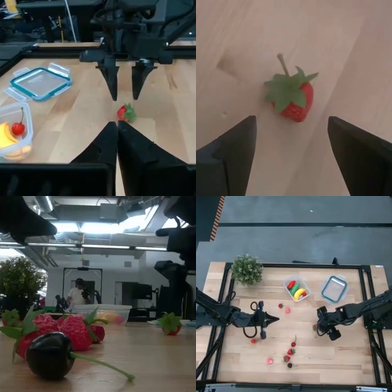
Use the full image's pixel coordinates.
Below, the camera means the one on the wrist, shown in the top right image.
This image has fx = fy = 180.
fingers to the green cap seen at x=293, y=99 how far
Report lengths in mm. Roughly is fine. roughly 19 millimeters
